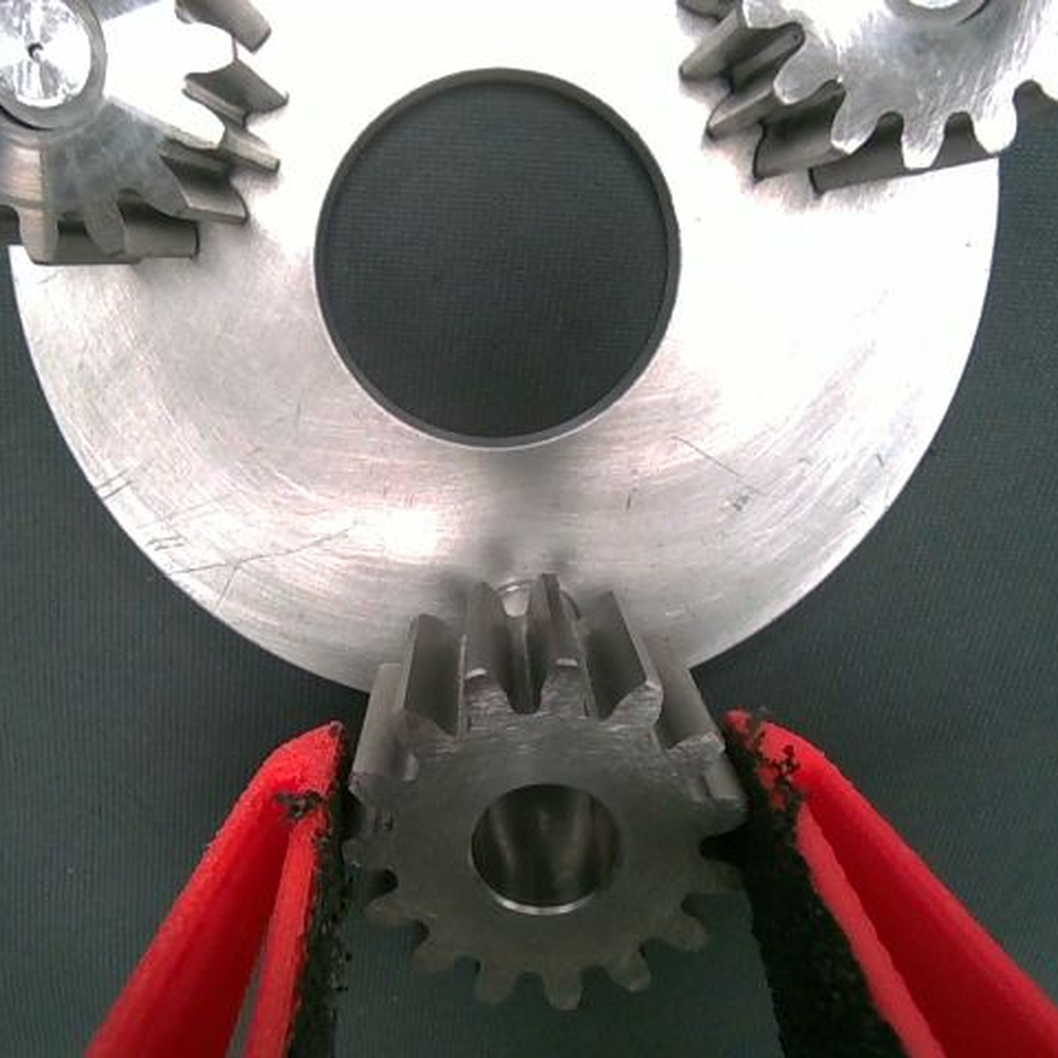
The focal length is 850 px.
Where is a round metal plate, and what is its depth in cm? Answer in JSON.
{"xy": [318, 519], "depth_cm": 12.9}
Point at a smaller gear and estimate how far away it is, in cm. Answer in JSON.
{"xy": [545, 781], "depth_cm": 8.1}
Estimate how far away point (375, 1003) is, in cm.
16.3
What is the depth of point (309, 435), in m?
0.12
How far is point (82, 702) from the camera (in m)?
0.15
